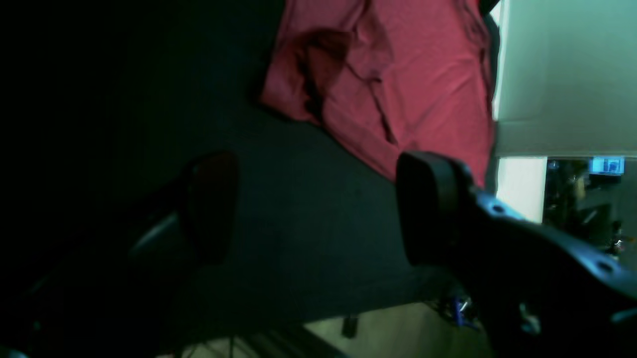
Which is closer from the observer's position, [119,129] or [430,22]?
[119,129]

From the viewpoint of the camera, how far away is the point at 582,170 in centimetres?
163.0

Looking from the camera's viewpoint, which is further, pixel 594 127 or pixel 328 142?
pixel 594 127

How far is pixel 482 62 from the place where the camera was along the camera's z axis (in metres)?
0.632

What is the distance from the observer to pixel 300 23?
0.265 metres

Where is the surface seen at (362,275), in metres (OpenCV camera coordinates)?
(0.052, 0.124, 0.360)

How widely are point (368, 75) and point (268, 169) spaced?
7.25 inches

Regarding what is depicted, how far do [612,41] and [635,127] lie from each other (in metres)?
0.212

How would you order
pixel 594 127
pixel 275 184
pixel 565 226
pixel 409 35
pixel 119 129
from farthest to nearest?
pixel 565 226, pixel 594 127, pixel 409 35, pixel 275 184, pixel 119 129

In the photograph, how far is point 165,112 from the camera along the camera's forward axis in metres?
0.185

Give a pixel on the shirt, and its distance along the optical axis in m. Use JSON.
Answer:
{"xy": [398, 74], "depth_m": 0.392}

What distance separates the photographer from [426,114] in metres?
0.463

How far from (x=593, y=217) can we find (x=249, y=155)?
2.176 meters

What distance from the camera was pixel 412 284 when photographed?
0.455 meters

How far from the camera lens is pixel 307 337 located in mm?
435

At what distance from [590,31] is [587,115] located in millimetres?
206

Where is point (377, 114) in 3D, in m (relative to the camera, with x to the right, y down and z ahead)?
(0.073, -0.090, 0.363)

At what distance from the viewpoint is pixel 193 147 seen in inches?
7.83
